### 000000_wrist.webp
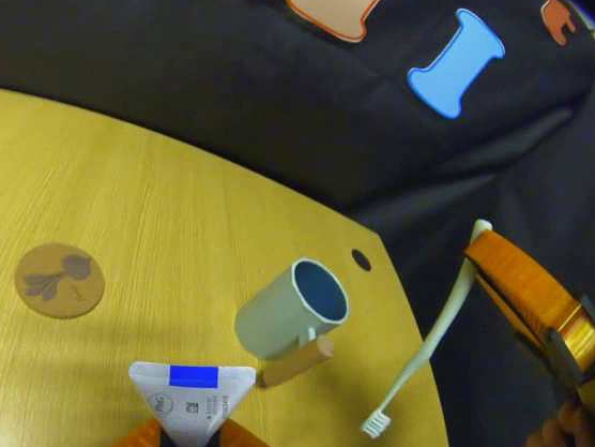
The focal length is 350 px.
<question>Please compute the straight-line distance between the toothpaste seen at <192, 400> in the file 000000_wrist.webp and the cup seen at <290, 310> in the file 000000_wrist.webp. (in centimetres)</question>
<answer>16.6 centimeters</answer>
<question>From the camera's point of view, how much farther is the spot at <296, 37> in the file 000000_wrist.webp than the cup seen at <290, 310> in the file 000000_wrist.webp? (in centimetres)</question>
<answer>20.8 centimeters</answer>
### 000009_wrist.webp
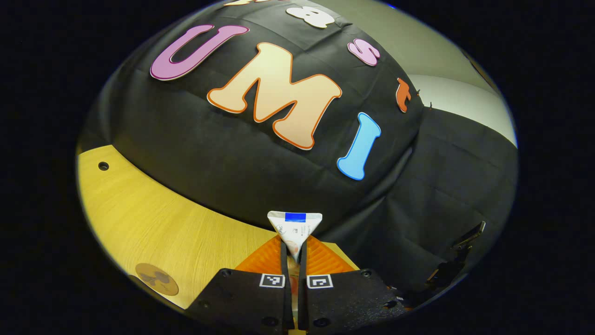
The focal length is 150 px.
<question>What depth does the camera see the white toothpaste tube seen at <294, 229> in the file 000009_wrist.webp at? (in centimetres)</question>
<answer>12.1 centimeters</answer>
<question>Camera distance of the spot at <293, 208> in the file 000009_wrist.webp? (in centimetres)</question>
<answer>51.4 centimeters</answer>
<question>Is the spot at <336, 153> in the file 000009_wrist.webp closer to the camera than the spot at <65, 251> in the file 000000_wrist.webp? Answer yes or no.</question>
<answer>no</answer>
